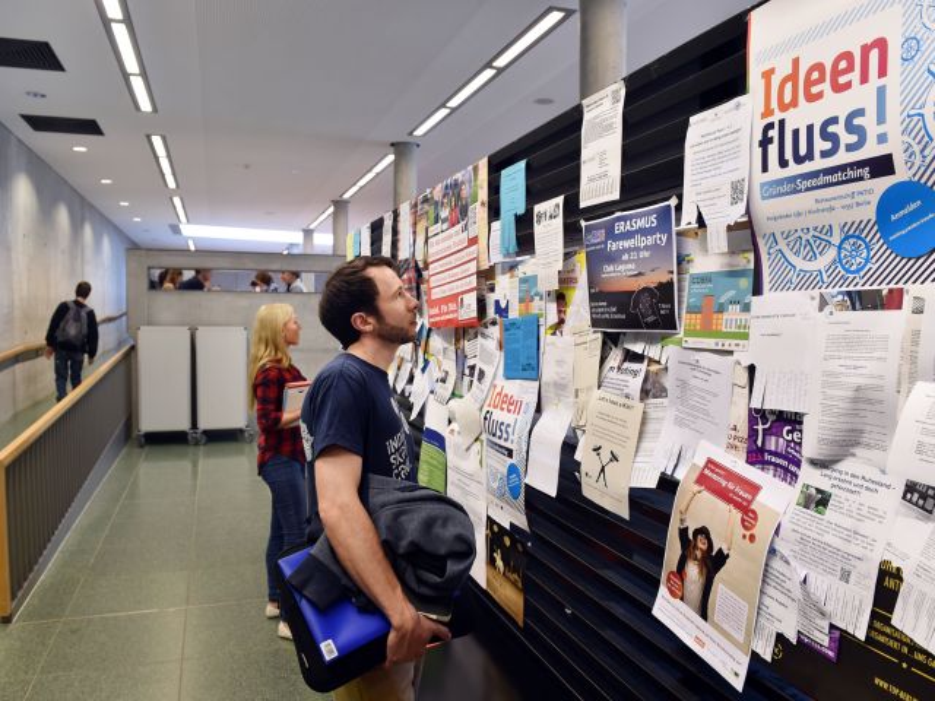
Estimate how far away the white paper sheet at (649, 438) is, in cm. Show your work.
Opposite edges: (660, 398), (645, 488)
Physical size ≈ 15.5 cm
Size in the image = √((660 - 645)² + (488 - 398)²) = 91 px
Focal length ≈ 670 px
Distance = focal length · physical size / size in the image = 670 · 15.5 / 91 = 114.1 cm
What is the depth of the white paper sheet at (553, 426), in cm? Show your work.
Opposite edges: (565, 335), (544, 493)
Physical size ≈ 34.1 cm
Size in the image = √((565 - 544)² + (493 - 335)²) = 159 px
Distance = focal length · physical size / size in the image = 670 · 34.1 / 159 = 143.7 cm
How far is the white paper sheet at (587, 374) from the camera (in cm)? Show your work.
Opposite edges: (583, 332), (581, 428)
Physical size ≈ 18.9 cm
Size in the image = √((583 - 581)² + (428 - 332)²) = 96 px
Distance = focal length · physical size / size in the image = 670 · 18.9 / 96 = 131.9 cm
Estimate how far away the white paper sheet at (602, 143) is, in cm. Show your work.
Opposite edges: (604, 88), (601, 204)
Physical size ≈ 22.3 cm
Size in the image = √((604 - 601)² + (204 - 88)²) = 116 px
Distance = focal length · physical size / size in the image = 670 · 22.3 / 116 = 128.8 cm
